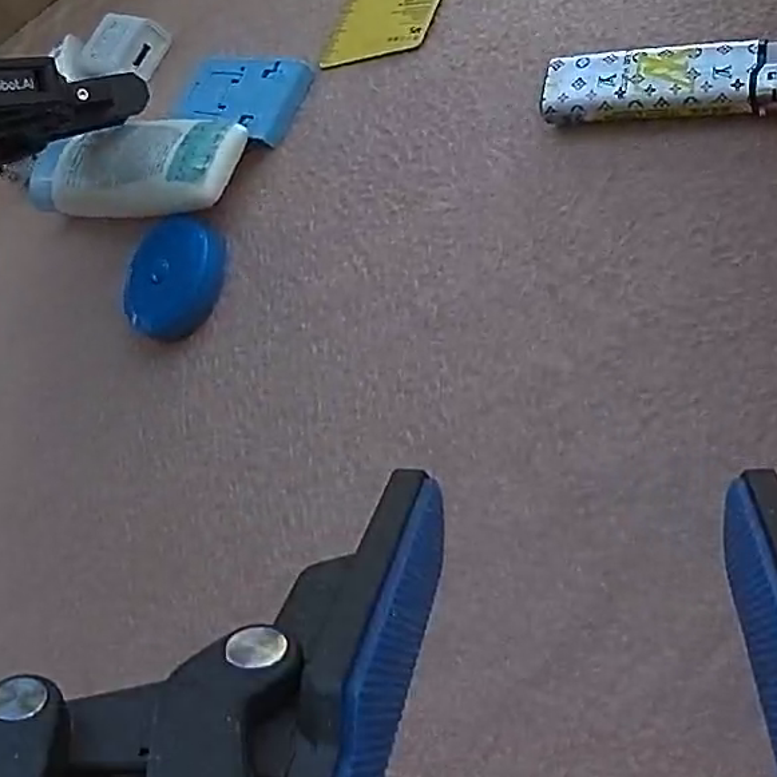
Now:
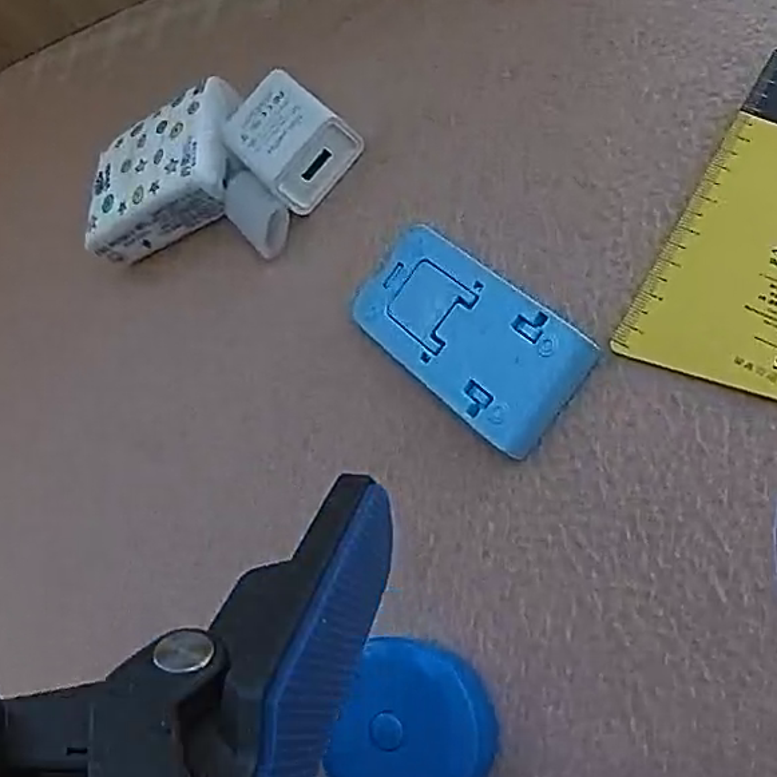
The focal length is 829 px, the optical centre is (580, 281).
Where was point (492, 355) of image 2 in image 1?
[251, 97]
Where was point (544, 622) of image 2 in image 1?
[296, 226]
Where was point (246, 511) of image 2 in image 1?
[116, 273]
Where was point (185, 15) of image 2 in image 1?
[42, 30]
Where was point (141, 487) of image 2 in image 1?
[45, 308]
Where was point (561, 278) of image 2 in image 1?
[290, 48]
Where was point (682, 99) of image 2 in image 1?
out of view
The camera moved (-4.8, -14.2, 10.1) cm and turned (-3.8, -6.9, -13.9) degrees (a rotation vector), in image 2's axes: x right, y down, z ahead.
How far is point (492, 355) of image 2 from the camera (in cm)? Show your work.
In image 1: (251, 97)
Lens distortion: too large to triangulate
Estimated depth: about 21.9 cm
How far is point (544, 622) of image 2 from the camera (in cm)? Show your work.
In image 1: (296, 226)
Lens distortion: too large to triangulate
Estimated depth: about 19.0 cm
